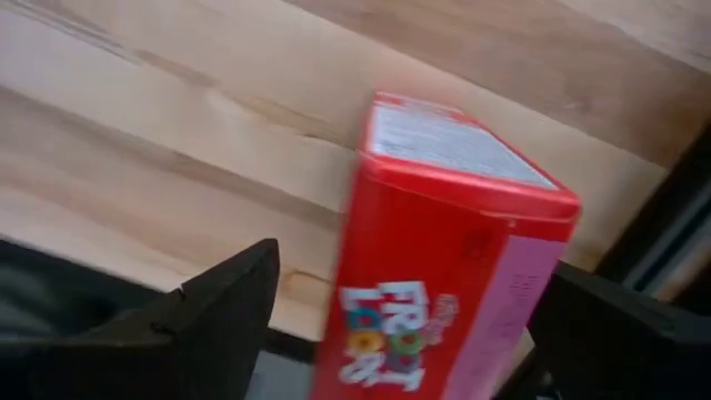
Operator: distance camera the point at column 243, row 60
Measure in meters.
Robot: 0.177 meters
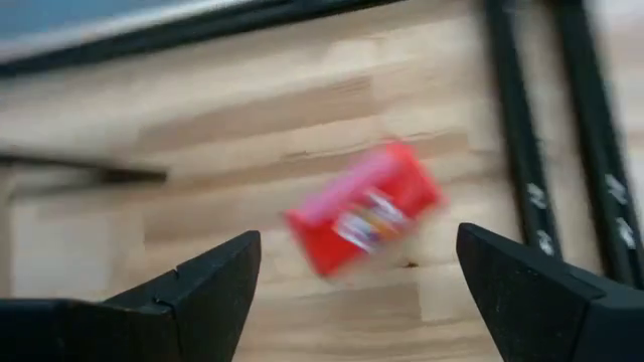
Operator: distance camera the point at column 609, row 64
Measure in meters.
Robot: 0.268 meters
